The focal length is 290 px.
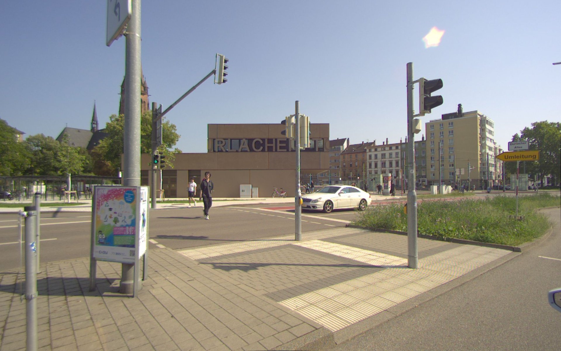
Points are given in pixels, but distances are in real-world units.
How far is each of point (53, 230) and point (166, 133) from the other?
71453 millimetres

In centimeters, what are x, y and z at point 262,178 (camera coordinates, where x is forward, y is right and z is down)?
(3032, -214, 14)

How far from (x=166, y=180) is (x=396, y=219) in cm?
2692

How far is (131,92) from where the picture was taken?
11.6ft

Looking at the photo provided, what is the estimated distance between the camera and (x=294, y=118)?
7423 mm

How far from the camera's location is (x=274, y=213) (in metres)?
13.3

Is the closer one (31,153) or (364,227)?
(364,227)

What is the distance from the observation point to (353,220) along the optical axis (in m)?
9.96

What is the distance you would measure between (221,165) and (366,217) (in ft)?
75.0

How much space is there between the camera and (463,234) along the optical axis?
293 inches

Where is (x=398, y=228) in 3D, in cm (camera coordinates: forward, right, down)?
(860, 346, 145)

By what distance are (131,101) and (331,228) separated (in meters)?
7.00

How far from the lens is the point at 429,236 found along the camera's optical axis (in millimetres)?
7773

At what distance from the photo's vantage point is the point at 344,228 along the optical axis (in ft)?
29.4

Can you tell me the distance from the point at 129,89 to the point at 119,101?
183 mm

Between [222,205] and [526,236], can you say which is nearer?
[526,236]

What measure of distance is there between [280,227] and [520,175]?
90.0 meters

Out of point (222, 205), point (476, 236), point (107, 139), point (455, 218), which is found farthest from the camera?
point (107, 139)

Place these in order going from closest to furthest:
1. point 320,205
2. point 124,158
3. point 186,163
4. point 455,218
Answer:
point 124,158, point 455,218, point 320,205, point 186,163

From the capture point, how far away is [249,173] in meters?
30.3

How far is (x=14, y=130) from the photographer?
7620 centimetres

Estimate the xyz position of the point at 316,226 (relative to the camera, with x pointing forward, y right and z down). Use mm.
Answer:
(9578, 1119, 1560)

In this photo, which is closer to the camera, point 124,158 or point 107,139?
point 124,158
